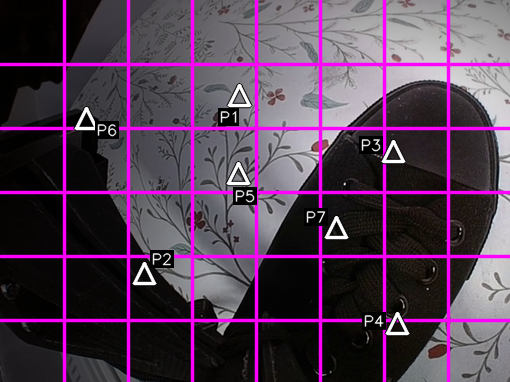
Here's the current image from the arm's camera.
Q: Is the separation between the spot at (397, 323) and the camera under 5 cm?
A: no
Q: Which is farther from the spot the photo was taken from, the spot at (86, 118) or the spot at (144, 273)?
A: the spot at (86, 118)
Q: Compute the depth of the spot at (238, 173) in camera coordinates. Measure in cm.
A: around 18.0 cm
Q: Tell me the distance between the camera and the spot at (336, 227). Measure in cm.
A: around 10.5 cm
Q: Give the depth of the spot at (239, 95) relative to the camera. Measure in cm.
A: around 20.3 cm
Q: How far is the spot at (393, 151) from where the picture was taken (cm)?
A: around 10.0 cm
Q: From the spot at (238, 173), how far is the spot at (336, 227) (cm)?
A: around 9.0 cm
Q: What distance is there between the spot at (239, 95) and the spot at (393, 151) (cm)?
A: around 13.6 cm
